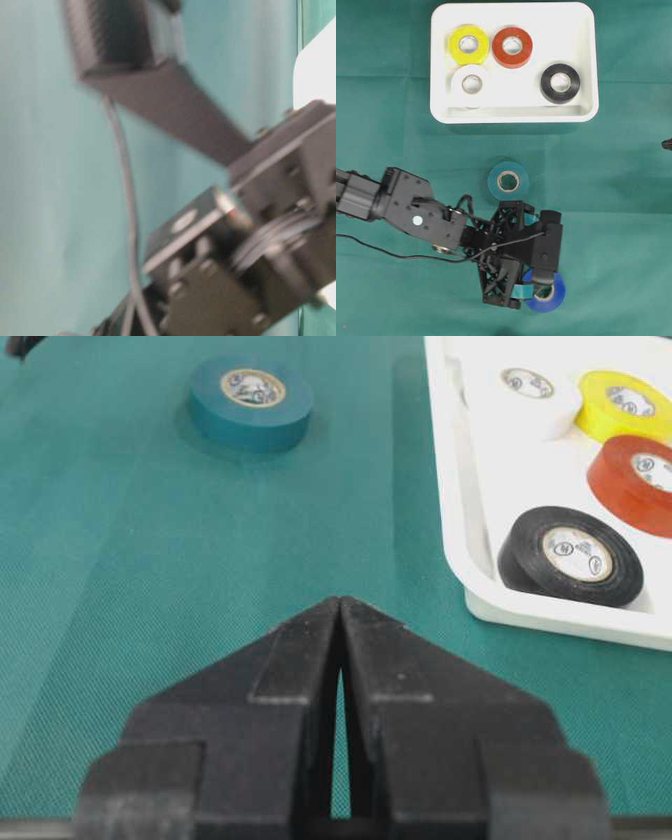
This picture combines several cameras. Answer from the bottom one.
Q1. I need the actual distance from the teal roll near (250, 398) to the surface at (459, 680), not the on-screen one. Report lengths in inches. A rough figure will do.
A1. approx. 12 inches

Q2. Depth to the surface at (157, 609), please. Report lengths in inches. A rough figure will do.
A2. approx. 12 inches

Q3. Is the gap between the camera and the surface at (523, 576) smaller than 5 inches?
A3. no

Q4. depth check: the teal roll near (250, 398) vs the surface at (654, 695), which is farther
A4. the teal roll near (250, 398)

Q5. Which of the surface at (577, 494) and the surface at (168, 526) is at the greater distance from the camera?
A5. the surface at (577, 494)

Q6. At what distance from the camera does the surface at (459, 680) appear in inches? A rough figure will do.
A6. approx. 4 inches

